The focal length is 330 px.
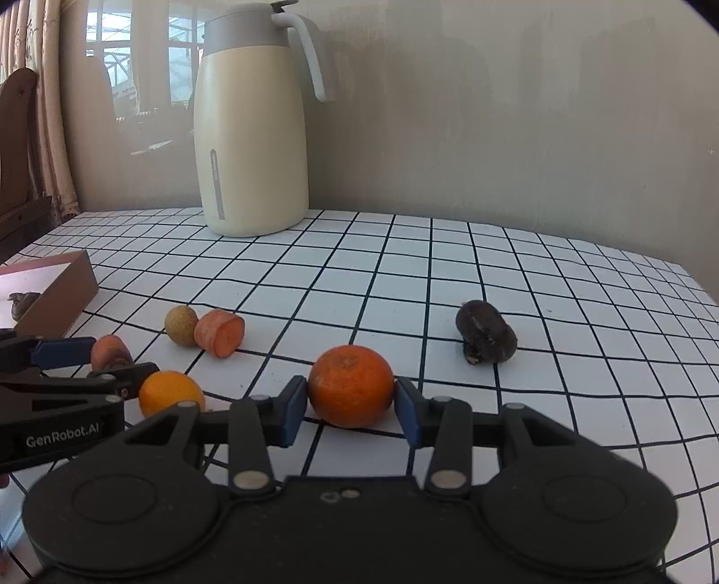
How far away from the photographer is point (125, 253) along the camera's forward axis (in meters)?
0.343

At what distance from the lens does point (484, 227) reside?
38.7cm

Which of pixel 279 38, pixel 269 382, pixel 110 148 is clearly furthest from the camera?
pixel 110 148

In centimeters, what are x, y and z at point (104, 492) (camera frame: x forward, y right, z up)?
(4.2, -4.6, -3.5)

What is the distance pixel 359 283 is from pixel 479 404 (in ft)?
0.468

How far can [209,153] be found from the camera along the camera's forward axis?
1.009 ft

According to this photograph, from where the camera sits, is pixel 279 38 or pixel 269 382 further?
pixel 279 38

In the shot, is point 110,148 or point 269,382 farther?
point 110,148

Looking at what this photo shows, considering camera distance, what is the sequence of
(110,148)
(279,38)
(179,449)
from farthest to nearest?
(110,148) → (279,38) → (179,449)

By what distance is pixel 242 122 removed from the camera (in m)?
0.289

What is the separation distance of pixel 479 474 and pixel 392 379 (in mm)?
60

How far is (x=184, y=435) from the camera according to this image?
70 mm

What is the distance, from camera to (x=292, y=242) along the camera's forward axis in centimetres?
34.6

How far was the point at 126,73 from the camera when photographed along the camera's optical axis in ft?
1.276

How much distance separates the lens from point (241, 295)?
264mm

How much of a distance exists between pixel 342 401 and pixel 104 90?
0.714 metres

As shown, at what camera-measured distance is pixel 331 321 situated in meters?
0.234

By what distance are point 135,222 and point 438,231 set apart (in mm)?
446

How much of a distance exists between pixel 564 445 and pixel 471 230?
347 millimetres

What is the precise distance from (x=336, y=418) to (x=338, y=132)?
38.1 cm

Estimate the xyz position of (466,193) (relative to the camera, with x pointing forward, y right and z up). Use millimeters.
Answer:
(402, 150, 146)

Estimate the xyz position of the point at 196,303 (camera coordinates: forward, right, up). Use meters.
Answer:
(0.255, -0.127, 0.001)

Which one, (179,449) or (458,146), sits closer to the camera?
(179,449)
